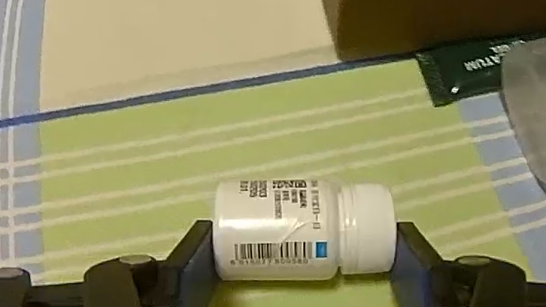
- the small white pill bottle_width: 2.7 cm.
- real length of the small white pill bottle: 4.6 cm.
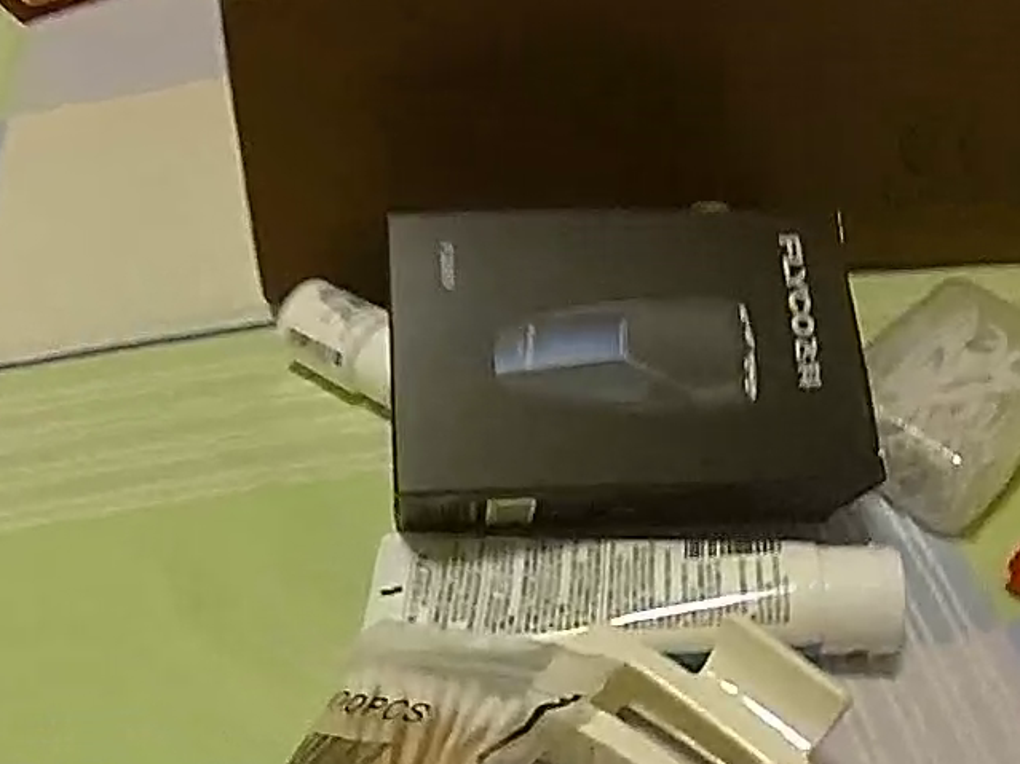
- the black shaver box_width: 8.8 cm.
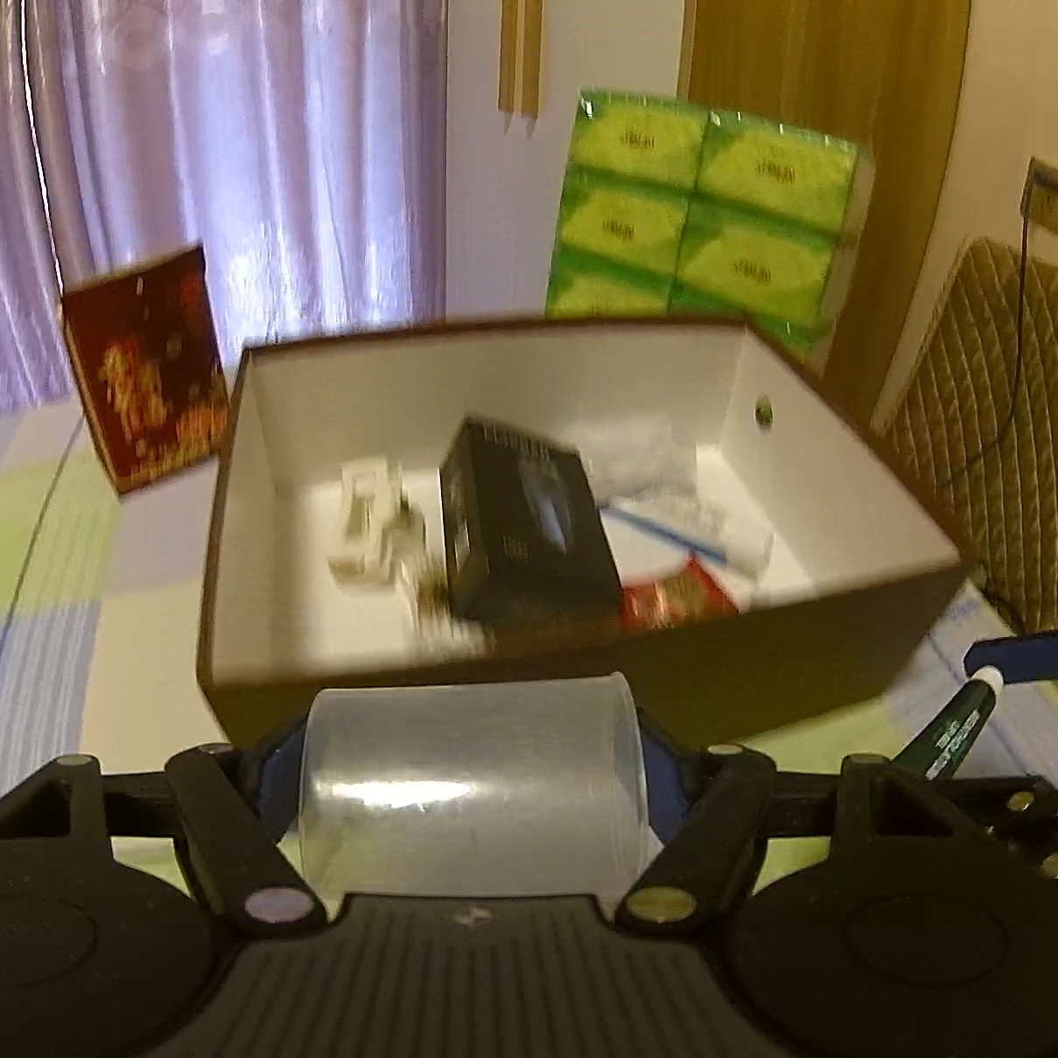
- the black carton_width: 8.9 cm.
